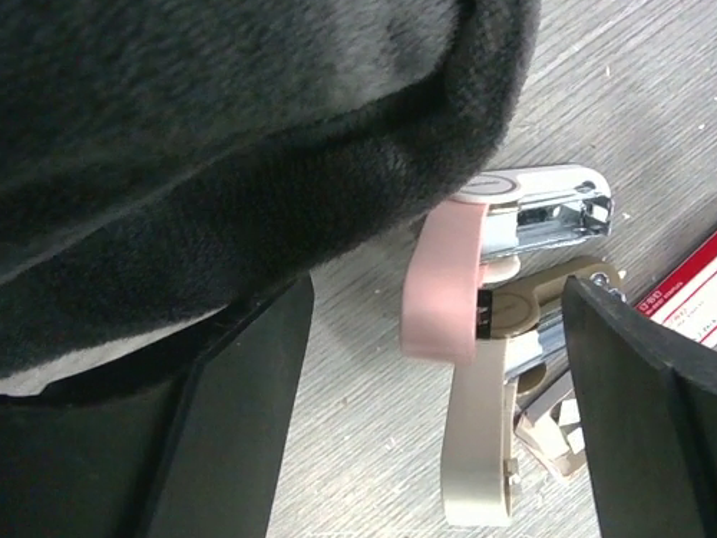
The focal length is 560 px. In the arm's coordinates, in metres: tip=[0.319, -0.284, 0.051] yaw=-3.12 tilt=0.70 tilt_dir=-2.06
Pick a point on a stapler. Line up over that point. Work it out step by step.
Stapler: pixel (511, 213)
Where the gripper would land: (395, 244)
Error right in the image ≈ 0.030 m
Error up in the image ≈ 0.012 m
Image right, in the arm's axes = (cos(yaw), sin(yaw)) = (cos(-3.12), sin(-3.12)) = (-1.000, -0.022)
Image up, in the arm's axes = (-sin(yaw), cos(yaw)) = (0.022, -1.000)
Move = error right · image right + error up · image up = 0.030 · (-1.000, -0.022) + 0.012 · (0.022, -1.000) = (-0.030, -0.013) m
New position = tip + move = (0.319, -0.284) + (-0.030, -0.013) = (0.289, -0.297) m
Length of the move = √((-0.030)² + (-0.013)²) = 0.033 m
Lined up already (within 0.02 m)? 0.033 ≥ 0.02, so no
